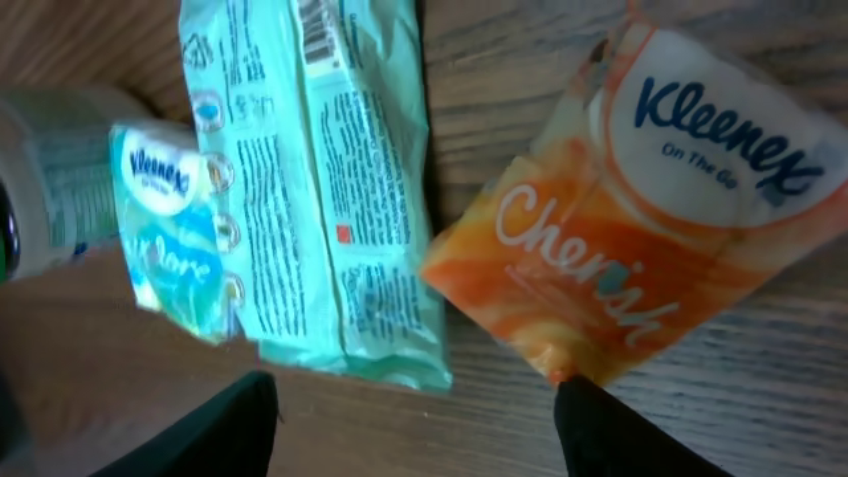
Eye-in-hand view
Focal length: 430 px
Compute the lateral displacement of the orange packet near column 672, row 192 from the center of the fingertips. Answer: right 47 mm
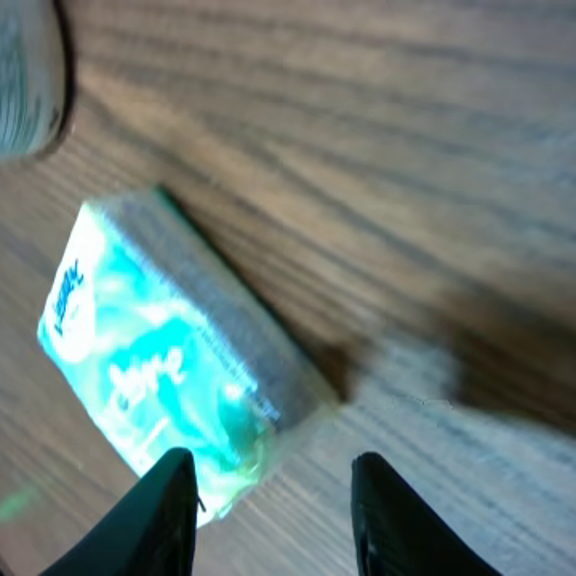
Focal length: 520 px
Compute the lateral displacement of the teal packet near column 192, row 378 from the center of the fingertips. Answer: left 19 mm
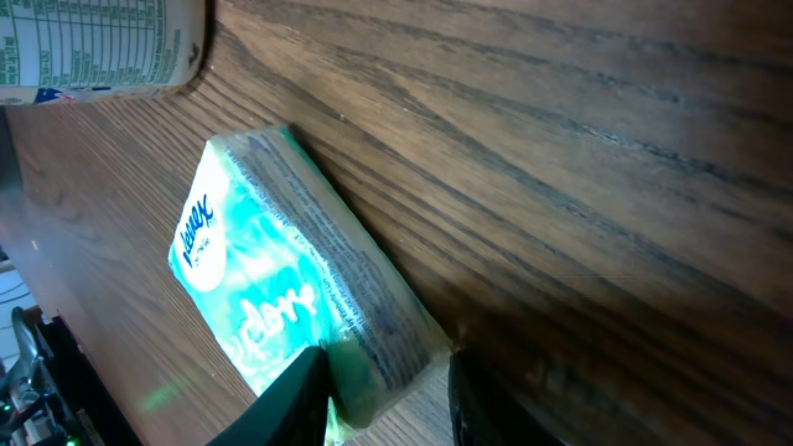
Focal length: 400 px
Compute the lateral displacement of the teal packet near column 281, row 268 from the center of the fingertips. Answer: left 25 mm
